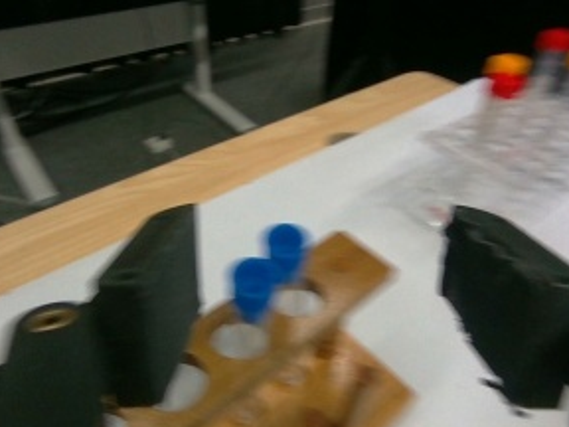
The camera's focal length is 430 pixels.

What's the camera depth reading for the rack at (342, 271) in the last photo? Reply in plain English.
The rack at (342, 271) in the last photo has a depth from the camera of 19.3 centimeters.

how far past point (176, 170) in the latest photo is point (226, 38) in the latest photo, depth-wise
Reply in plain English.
From the viewpoint, point (226, 38) in the latest photo is farther than point (176, 170) in the latest photo by approximately 187.9 centimeters.

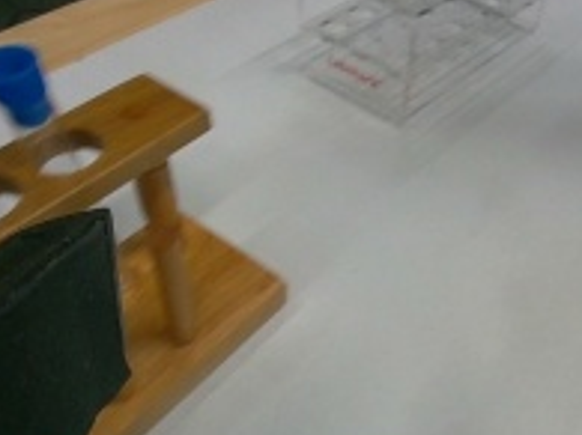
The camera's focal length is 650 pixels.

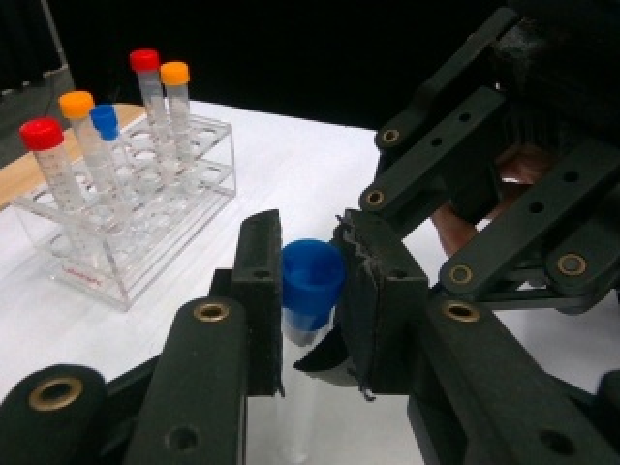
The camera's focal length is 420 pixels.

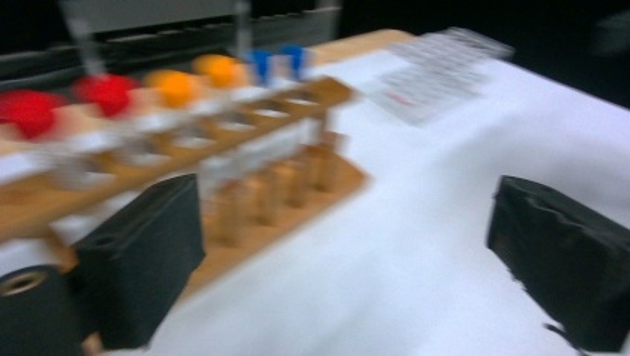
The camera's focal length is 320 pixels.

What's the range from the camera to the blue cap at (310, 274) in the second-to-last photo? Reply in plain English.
The depth of the blue cap at (310, 274) in the second-to-last photo is 9.5 centimeters.

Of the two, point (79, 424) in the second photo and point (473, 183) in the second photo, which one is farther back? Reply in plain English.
Between point (79, 424) in the second photo and point (473, 183) in the second photo, the one lying at greater depth is point (473, 183) in the second photo.

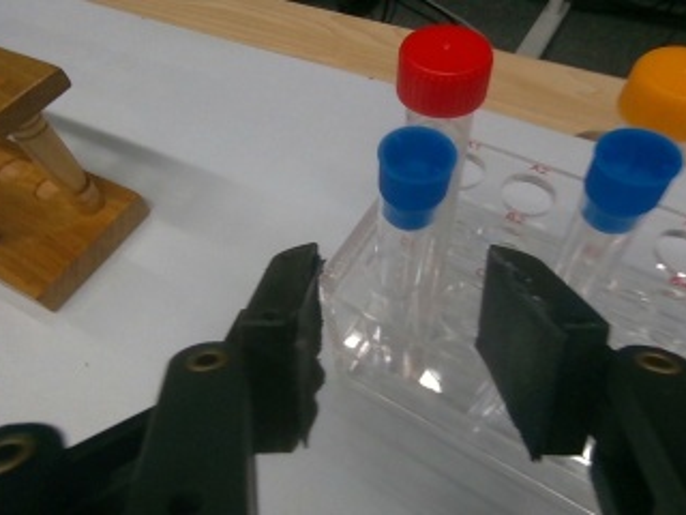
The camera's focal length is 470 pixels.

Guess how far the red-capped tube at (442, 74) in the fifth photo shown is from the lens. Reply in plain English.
The camera sees the red-capped tube at (442, 74) in the fifth photo shown at a depth of 9.6 centimeters.

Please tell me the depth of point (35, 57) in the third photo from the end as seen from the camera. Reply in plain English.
From where the picture was taken, point (35, 57) in the third photo from the end is about 209.5 centimeters away.

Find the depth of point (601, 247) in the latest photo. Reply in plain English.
Point (601, 247) in the latest photo has a depth from the camera of 11.4 centimeters.

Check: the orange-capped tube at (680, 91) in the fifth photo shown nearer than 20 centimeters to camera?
yes

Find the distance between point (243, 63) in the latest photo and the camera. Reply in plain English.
The camera is separated from point (243, 63) in the latest photo by 32.3 centimeters.

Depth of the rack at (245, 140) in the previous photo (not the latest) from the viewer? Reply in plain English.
Looking through the camera, the rack at (245, 140) in the previous photo (not the latest) is about 20.8 centimeters away.

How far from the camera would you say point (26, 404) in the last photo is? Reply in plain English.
Point (26, 404) in the last photo sits 19.4 centimeters from the camera.

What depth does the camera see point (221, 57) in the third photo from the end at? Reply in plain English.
Point (221, 57) in the third photo from the end has a depth from the camera of 109.9 centimeters.

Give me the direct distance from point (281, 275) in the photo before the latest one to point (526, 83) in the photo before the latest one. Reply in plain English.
Straight-line distance, point (281, 275) in the photo before the latest one to point (526, 83) in the photo before the latest one: 51.7 centimeters.

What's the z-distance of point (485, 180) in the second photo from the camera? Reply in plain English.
The camera sees point (485, 180) in the second photo at a depth of 33.0 centimeters.

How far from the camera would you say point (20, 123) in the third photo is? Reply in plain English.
Seen from the camera, point (20, 123) in the third photo lies at a depth of 180.0 centimeters.

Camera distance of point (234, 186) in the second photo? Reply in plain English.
Relative to the camera, point (234, 186) in the second photo sits at a depth of 33.0 centimeters.

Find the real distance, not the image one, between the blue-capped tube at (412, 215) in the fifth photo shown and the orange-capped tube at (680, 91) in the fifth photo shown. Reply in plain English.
The 3D distance between the blue-capped tube at (412, 215) in the fifth photo shown and the orange-capped tube at (680, 91) in the fifth photo shown comes to 6.2 centimeters.

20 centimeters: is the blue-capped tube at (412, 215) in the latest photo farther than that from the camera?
no

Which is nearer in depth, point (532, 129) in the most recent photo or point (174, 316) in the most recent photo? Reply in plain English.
Between point (174, 316) in the most recent photo and point (532, 129) in the most recent photo, the nearer to the camera turns out to be point (174, 316) in the most recent photo.

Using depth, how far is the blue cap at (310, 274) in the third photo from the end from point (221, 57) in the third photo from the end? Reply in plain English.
The distance from the blue cap at (310, 274) in the third photo from the end to point (221, 57) in the third photo from the end is 113.6 centimeters.

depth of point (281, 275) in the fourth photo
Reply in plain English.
The camera sees point (281, 275) in the fourth photo at a depth of 23.1 centimeters.

